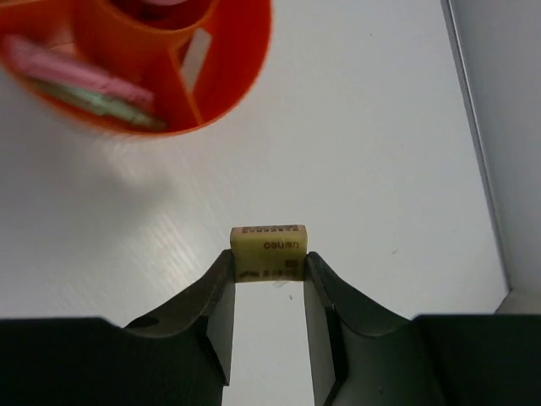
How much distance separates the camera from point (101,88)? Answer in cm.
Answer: approx. 19 centimeters
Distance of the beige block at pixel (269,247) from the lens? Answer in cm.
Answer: approx. 14 centimeters
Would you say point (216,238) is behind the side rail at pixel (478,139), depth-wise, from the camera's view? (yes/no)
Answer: no
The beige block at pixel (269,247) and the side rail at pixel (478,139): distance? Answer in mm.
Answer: approx. 486 millimeters
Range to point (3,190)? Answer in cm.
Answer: approx. 21 centimeters
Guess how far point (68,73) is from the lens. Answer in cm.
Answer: approx. 17 centimeters
